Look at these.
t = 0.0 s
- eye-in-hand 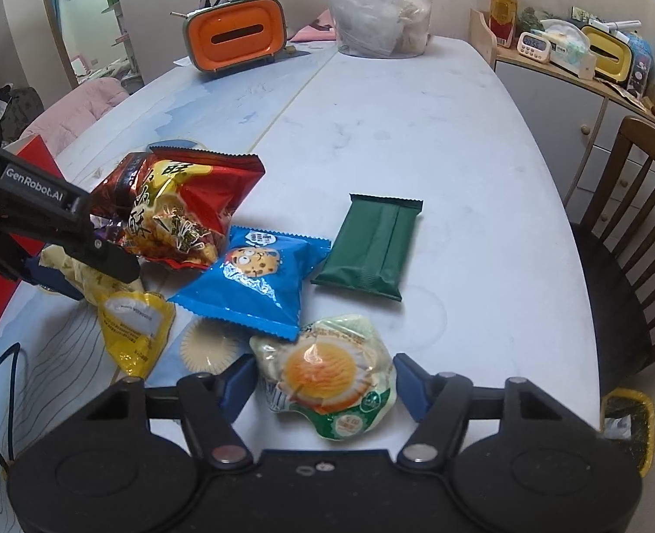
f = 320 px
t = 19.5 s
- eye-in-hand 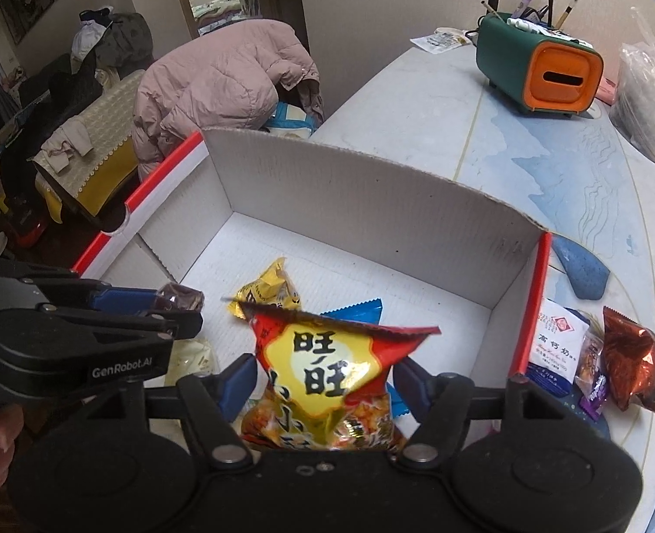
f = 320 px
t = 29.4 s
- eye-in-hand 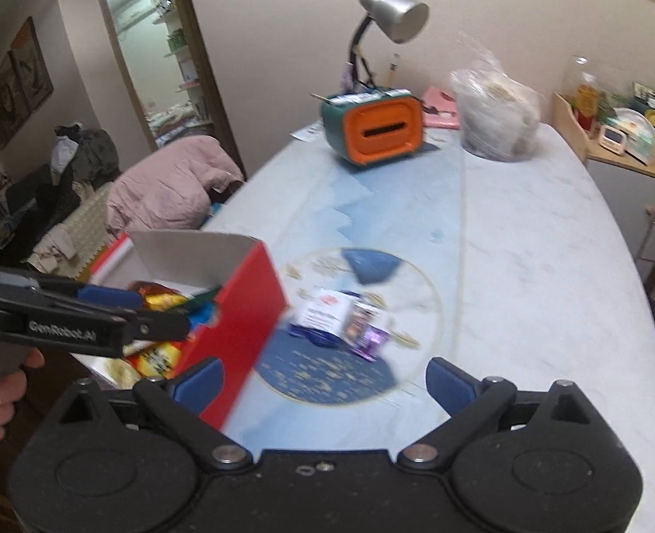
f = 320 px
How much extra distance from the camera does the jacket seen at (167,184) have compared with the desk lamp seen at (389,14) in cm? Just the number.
41.0
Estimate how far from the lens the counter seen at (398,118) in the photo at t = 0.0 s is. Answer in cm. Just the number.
33.9
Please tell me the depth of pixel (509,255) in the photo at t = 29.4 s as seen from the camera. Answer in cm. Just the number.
41.2
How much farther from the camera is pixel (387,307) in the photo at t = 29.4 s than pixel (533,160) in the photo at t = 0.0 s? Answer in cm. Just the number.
11.2
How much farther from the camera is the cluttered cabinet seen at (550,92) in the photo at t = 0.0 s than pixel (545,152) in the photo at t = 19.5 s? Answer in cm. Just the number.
14.6
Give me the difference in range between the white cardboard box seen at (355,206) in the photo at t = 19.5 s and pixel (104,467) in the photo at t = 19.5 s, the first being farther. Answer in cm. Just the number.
19.9
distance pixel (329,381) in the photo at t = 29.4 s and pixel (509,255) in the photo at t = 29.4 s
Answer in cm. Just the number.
30.4
